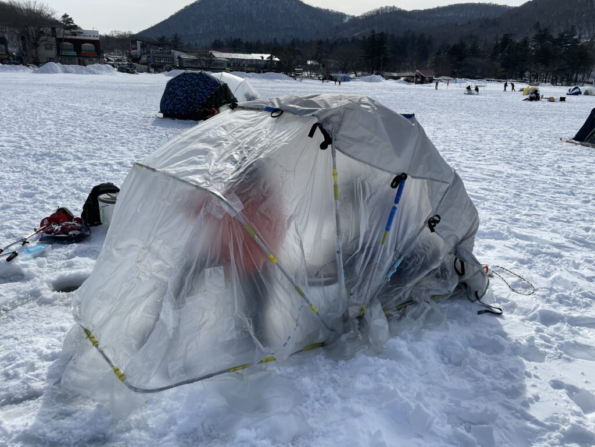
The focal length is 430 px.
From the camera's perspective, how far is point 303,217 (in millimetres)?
3064

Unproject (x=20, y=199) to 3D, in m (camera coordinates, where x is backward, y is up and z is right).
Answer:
(-6.23, 0.34, -4.05)

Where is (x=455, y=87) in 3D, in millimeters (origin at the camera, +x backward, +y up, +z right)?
(-50906, 16235, 18946)

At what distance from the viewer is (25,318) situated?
11.4 feet

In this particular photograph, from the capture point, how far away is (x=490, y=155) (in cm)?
1091

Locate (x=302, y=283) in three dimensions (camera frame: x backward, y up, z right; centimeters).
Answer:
(-302, -42, 4)

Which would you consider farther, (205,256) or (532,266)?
(532,266)

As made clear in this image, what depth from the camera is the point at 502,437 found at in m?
2.51

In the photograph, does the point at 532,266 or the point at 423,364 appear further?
the point at 532,266

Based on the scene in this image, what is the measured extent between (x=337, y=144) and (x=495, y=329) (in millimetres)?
2051

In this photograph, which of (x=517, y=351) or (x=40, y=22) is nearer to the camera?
(x=517, y=351)

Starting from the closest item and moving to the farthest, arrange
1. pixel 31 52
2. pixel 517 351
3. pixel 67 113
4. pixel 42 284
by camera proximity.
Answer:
pixel 517 351
pixel 42 284
pixel 67 113
pixel 31 52

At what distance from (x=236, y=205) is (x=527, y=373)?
238 centimetres

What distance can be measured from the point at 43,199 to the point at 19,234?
53.2 inches

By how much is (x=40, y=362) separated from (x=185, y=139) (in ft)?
6.33

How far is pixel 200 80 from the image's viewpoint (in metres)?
14.9

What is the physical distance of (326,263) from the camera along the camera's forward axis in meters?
3.20

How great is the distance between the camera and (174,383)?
102 inches

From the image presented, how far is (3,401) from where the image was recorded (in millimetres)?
2660

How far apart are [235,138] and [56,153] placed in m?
7.46

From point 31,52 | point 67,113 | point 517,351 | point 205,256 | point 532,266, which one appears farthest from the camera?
point 31,52

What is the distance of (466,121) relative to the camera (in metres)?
17.9

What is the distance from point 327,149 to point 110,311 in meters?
1.88
